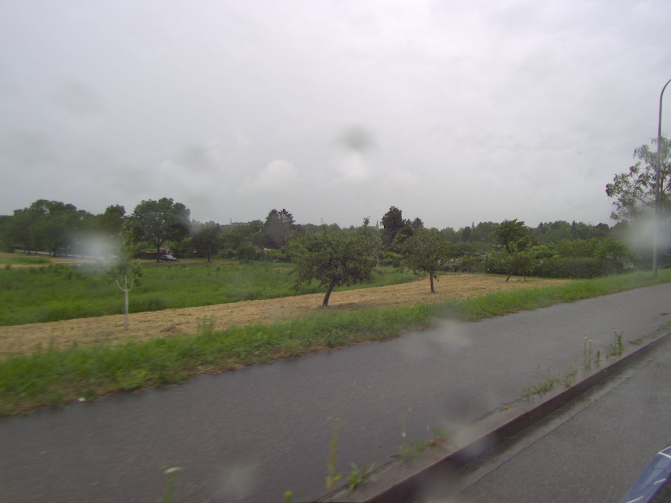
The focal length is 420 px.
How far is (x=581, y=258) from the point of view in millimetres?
43030

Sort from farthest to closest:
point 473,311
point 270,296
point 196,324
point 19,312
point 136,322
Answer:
point 270,296 → point 19,312 → point 136,322 → point 196,324 → point 473,311

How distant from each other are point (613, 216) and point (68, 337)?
5631 centimetres

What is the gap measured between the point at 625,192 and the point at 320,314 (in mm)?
47747

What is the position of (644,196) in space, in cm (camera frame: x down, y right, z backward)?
(-607, 3529, -4740)

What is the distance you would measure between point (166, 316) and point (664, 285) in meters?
22.4

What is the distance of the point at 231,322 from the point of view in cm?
1790

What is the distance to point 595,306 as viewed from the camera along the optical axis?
944 centimetres

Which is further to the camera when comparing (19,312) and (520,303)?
(19,312)

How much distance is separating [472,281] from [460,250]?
24.0 metres

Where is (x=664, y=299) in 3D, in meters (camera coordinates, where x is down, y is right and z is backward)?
(1.23, 8.85, -11.19)

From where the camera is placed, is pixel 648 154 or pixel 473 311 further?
pixel 648 154

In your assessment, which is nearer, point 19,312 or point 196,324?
point 196,324

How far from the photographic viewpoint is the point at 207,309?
25352 millimetres

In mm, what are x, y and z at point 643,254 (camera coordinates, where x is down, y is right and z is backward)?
(317, 32831, -44212)

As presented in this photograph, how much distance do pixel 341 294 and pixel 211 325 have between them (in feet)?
53.7

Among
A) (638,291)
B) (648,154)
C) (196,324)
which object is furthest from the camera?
(648,154)

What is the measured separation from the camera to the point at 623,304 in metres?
9.82

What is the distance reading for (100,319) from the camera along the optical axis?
21.8 meters

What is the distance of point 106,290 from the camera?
30.5 m

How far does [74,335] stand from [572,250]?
49312 millimetres

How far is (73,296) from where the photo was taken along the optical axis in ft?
94.6

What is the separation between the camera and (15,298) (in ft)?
91.1
